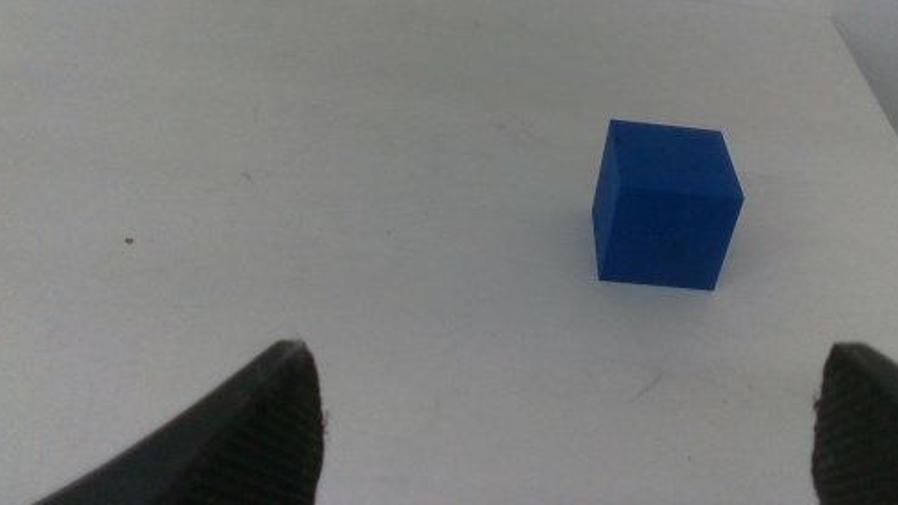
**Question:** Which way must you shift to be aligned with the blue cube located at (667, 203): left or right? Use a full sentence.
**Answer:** To center on the blue cube located at (667, 203), the arm must translate right.

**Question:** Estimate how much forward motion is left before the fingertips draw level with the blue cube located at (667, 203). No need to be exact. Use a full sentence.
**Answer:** Looking down the gripper's axis, the fingertips are behind the blue cube located at (667, 203) by 21 cm.

